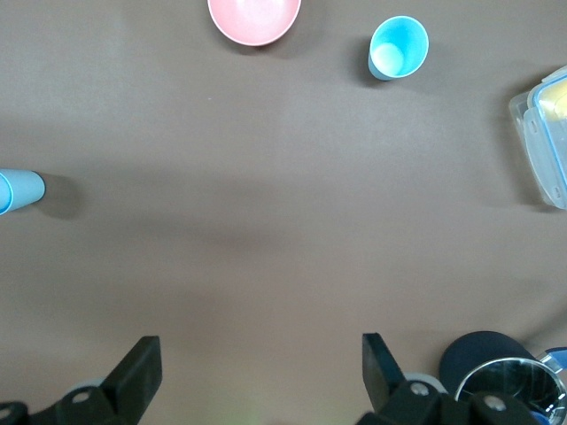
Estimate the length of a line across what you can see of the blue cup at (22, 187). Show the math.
Physical size ≈ 6.2 cm
Edge pixels: (22, 170), (22, 206)
Size in pixels = 206 - 170 = 36 px
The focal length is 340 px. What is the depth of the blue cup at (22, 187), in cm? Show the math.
Distance from the camera = focal length * physical size / size in pixels = 340 * 6.2 / 36 = 58.6 cm
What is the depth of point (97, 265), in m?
0.64
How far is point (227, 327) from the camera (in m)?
0.65
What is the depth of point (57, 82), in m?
0.58
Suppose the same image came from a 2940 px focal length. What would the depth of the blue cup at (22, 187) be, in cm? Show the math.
Distance from the camera = focal length * physical size / size in pixels = 2940 * 6.2 / 36 = 506.3 cm
